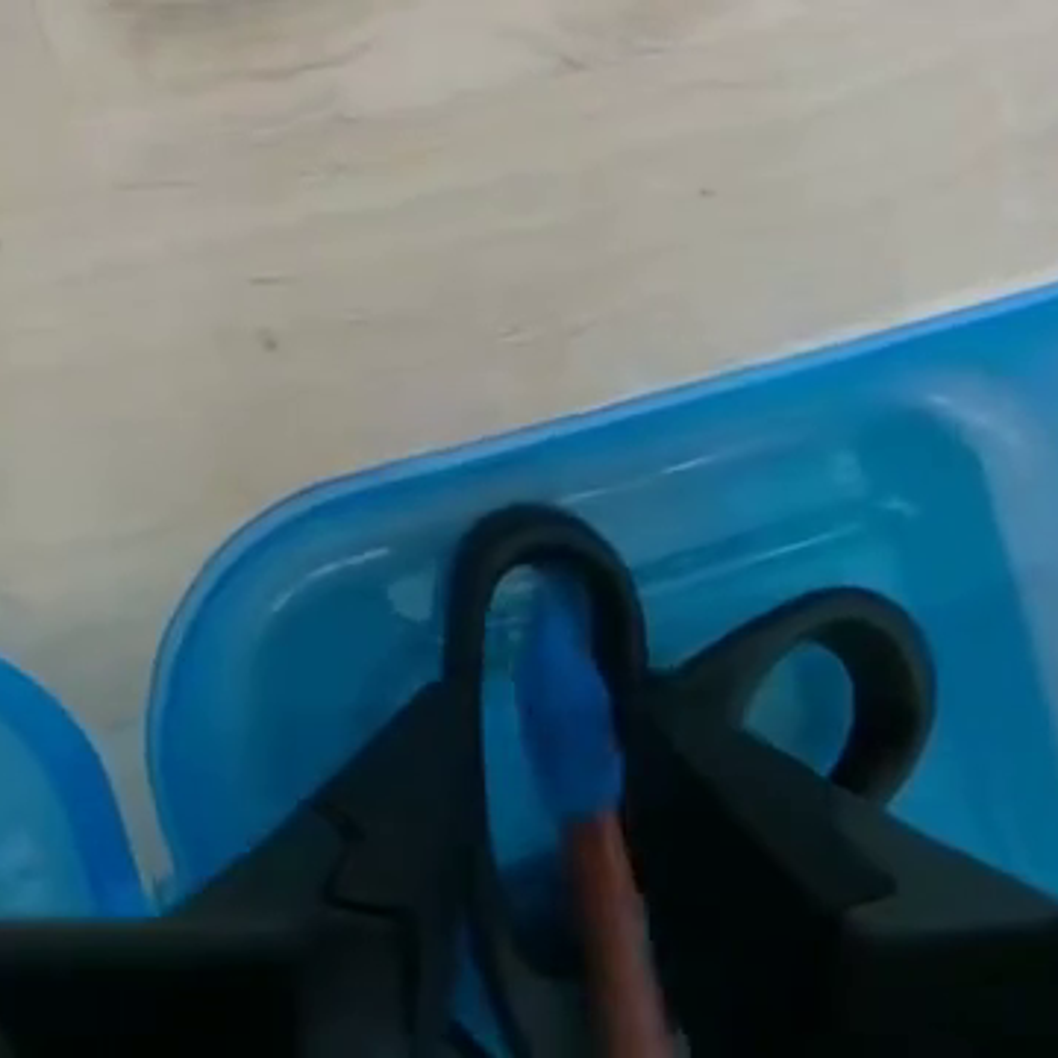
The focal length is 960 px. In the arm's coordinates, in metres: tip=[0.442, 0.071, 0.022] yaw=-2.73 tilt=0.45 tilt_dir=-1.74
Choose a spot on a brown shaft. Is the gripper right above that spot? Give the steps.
Brown shaft: pixel (624, 988)
Going straight down, the gripper lands at: (533, 706)
Error right in the picture ~ 0.006 m
Error up in the picture ~ -0.029 m
Picture right, in the arm's axes = (cos(yaw), sin(yaw)) = (cos(-2.73), sin(-2.73)) = (-0.916, -0.400)
Picture up, in the arm's axes = (-sin(yaw), cos(yaw)) = (0.400, -0.916)
Move = error right * picture right + error up * picture up = 0.006 * (-0.916, -0.400) + (-0.029) * (0.400, -0.916) = (-0.017, 0.024) m
Target = tip + move = (0.442, 0.071) + (-0.017, 0.024) = (0.425, 0.095) m
Distance to move = sqrt((-0.017)**2 + 0.024**2) = 0.029 m
Lined up (within 0.02 m)? 0.029 >= 0.02, so no
